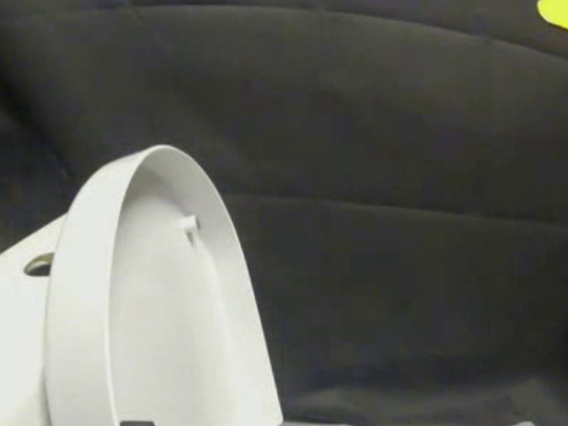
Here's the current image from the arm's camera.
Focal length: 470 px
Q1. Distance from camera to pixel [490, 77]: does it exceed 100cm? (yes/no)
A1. no

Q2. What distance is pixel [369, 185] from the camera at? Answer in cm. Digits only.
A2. 85.5

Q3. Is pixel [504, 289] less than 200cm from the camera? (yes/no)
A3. yes

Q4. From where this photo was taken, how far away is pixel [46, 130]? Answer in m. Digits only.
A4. 0.803

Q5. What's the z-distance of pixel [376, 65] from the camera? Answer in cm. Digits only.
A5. 79.1

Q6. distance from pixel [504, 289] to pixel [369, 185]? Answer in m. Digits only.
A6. 0.408

